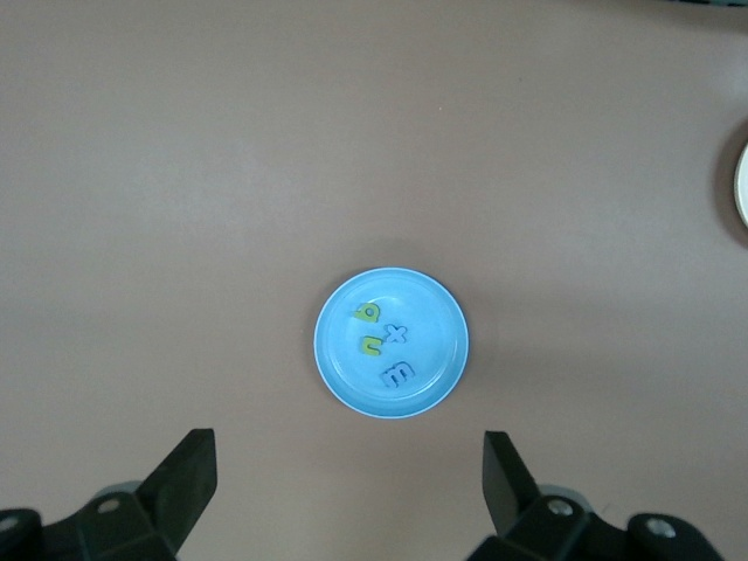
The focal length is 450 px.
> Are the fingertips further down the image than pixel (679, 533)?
no
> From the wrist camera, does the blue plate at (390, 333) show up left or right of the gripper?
right
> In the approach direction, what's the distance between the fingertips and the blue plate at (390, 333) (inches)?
17
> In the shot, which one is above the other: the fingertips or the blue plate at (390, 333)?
the blue plate at (390, 333)
